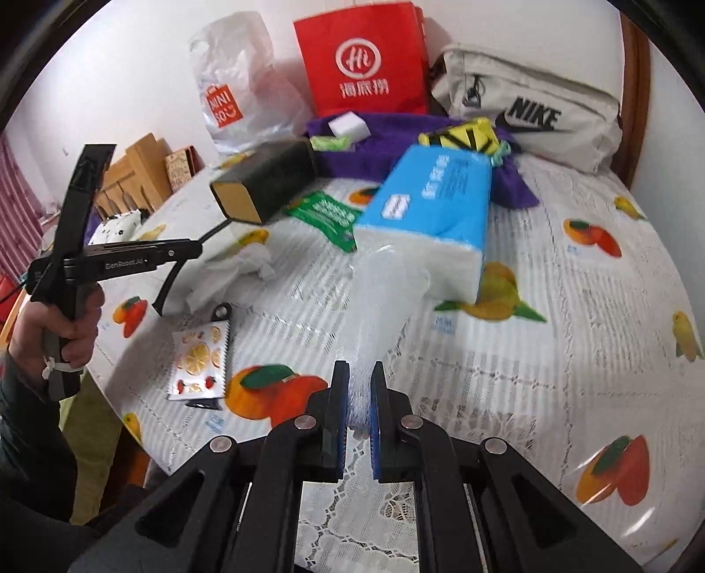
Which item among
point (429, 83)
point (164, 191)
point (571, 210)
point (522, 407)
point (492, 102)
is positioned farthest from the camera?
point (164, 191)

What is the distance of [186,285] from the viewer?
0.26 m

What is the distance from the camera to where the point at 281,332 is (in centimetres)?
20.0

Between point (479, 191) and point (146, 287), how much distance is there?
38.3 cm

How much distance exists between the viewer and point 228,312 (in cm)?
21.4

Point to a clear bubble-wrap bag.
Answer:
[384, 300]

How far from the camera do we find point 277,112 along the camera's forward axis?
436mm

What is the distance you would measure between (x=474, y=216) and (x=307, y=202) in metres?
0.21

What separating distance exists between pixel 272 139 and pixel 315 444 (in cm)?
58.3

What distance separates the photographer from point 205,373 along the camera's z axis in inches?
7.03

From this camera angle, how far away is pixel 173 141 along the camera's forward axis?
70.9 cm

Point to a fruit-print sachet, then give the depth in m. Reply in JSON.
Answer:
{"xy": [201, 357], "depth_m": 0.186}

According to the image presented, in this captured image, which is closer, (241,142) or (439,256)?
(439,256)

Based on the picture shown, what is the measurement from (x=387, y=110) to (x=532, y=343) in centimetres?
48.4

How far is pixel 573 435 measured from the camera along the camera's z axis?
11.4cm

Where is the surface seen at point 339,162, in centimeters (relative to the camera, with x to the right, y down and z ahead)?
(-2.5, -18.1, 32.4)

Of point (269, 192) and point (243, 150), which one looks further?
point (243, 150)

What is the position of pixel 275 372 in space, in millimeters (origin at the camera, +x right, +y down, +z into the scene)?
(-58, 51, 179)

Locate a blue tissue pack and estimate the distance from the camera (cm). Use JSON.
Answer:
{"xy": [434, 199], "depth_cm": 17.8}

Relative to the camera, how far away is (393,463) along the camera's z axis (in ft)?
0.21
